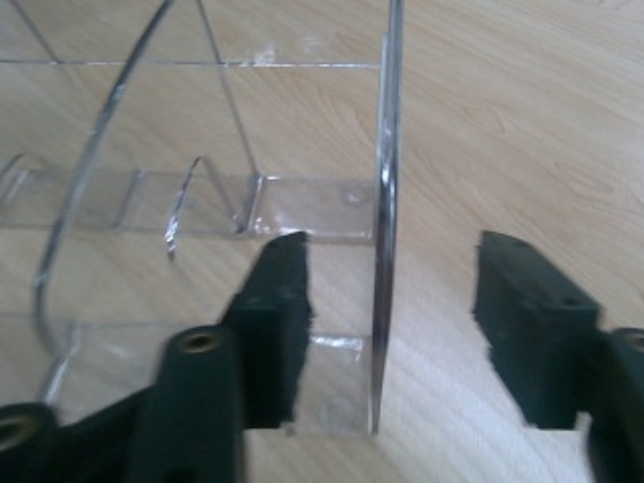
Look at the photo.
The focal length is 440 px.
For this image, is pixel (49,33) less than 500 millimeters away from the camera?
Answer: yes
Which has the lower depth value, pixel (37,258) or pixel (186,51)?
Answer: pixel (37,258)
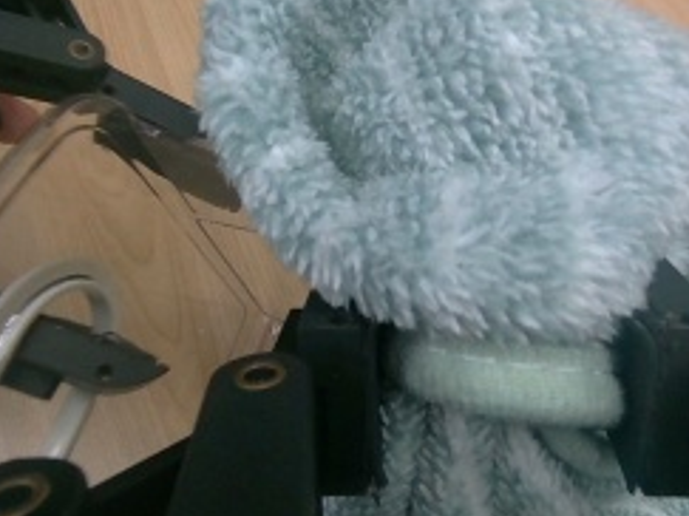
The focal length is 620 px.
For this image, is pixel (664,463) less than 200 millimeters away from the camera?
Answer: yes
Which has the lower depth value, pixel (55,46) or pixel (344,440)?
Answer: pixel (344,440)
